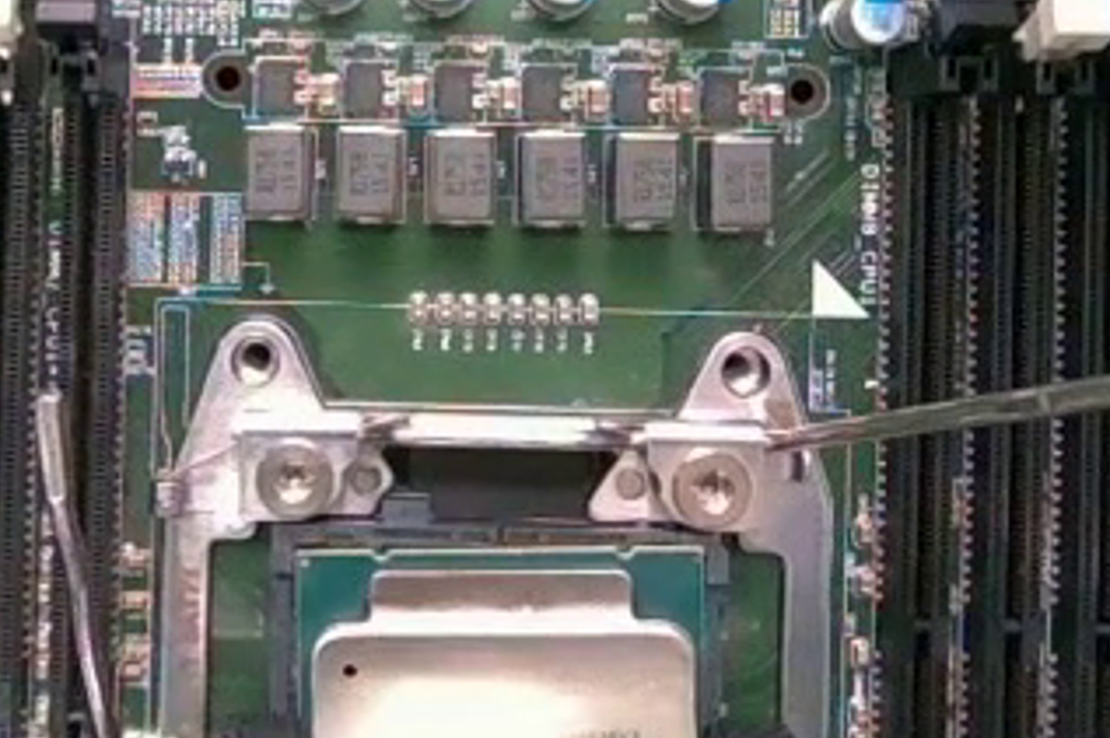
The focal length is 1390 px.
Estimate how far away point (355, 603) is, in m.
0.150
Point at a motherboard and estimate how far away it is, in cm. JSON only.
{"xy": [362, 40], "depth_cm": 16.0}
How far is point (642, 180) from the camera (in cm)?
15.3
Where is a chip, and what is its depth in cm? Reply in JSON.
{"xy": [369, 155], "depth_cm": 15.3}
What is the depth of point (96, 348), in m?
0.158
